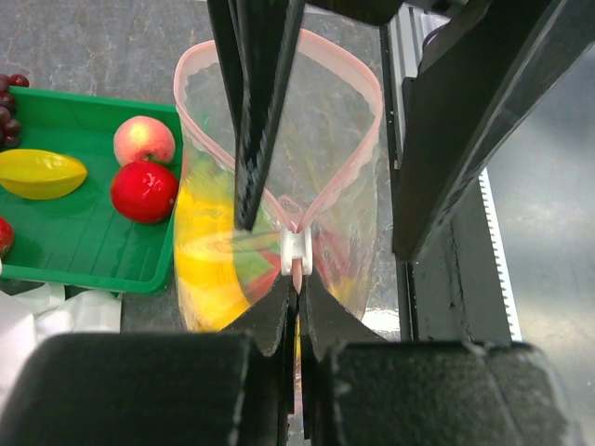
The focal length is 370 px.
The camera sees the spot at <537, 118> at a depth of 60 cm.
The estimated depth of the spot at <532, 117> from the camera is 60 cm.
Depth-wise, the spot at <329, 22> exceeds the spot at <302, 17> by 60 cm.
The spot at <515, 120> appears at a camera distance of 9 cm.
